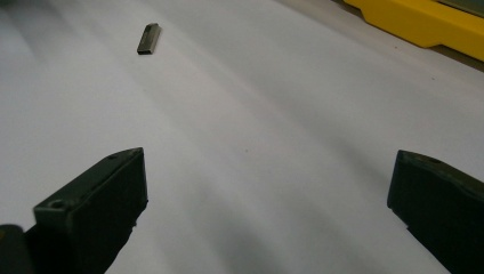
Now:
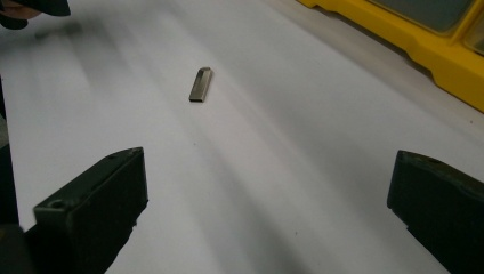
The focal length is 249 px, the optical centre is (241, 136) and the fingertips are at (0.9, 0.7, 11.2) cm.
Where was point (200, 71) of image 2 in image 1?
[148, 27]
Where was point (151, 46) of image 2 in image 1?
[95, 10]
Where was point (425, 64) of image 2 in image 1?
[355, 4]
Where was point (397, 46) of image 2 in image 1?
out of view
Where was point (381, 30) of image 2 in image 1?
out of view
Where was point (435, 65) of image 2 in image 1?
[365, 3]
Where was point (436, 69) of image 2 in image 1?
[365, 6]
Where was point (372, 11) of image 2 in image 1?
out of view
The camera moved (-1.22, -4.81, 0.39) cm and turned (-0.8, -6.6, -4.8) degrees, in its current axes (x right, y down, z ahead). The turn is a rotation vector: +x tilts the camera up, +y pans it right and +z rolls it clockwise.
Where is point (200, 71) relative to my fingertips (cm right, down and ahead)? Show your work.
In image 1: (148, 27)
Lens distortion: small
With the camera's turn undone = (148, 27) rotated by (0.8, 6.6, 4.8) degrees = (188, 20)
Disparity in y = 20 - 71 = -51 px
Pixels from centre = 20 - 136 = -116 px
Depth = (focal length · move down - pixels from centre · move ahead) / disparity = (249 · (-4.81) - (-116) · 0.39) / (-51) = (-1197.69 - (-45.24)) / (-51) = -1152.45 / (-51) = 22.6 cm
Right of the camera = (x - centre x) · depth / focal length = (200 - 241) · 22.6 / 249 = -3.7 cm
Down from the camera = (y - centre y) · depth / focal length = (71 - 136) · 22.6 / 249 = -5.9 cm
From the fingertips = (right, down, depth) - fingertips = (-3.7, -5.9, 22.6) - (0.9, 0.7, 11.2) = (-4.6, -6.6, 11.4) cm
Between the fingers? no
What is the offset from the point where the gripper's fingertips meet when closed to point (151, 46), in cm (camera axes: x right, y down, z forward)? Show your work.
In image 1: (95, 10)
Lens distortion: small
With the camera's turn undone = (95, 10) rotated by (0.8, 6.6, 4.8) degrees = (141, 3)
Disparity in y = 3 - 46 = -43 px
Pixels from centre = 3 - 136 = -133 px
Depth = (focal length · move down - pixels from centre · move ahead) / disparity = (249 · (-4.81) - (-133) · 0.39) / (-43) = (-1197.69 - (-51.87)) / (-43) = -1145.82 / (-43) = 26.6 cm
Right of the camera ≈ -9.7 cm
Down from the camera ≈ -9.8 cm
From the fingertips = (right, down, depth) - fingertips = (-9.7, -9.8, 26.6) - (0.9, 0.7, 11.2) = (-10.6, -10.5, 15.4) cm
Between the fingers? no
